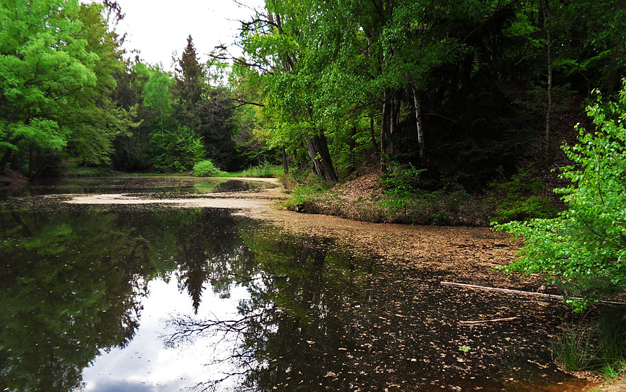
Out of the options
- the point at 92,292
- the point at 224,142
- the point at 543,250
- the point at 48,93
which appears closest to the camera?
the point at 543,250

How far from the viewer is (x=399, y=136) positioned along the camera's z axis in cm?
974

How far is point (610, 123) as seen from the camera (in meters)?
2.42

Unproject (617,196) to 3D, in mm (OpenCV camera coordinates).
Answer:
(2111, 5, 2281)

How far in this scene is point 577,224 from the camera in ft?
8.59

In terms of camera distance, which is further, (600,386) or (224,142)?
(224,142)

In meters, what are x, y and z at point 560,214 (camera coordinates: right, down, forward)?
(2.14, 0.16, 2.86)

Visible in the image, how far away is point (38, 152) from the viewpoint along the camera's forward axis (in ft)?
71.2

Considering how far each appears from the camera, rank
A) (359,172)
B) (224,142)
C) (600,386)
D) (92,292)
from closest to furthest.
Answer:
(600,386) < (92,292) < (359,172) < (224,142)

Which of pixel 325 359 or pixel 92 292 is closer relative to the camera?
pixel 325 359

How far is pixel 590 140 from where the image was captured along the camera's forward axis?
246cm

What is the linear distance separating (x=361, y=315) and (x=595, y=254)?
2048 millimetres

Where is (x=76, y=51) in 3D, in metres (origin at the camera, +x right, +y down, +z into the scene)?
(-13.56, -8.31, 20.31)

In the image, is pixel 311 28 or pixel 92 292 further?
pixel 311 28

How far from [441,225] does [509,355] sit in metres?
5.56

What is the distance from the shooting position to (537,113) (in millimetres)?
10368

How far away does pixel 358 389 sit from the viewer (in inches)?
89.2

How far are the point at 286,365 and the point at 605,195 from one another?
2688mm

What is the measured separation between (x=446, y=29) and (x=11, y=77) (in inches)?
777

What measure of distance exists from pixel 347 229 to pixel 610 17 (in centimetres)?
773

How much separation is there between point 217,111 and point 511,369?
20853 mm

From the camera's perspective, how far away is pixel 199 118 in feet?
131

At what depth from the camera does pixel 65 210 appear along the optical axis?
33.6 feet
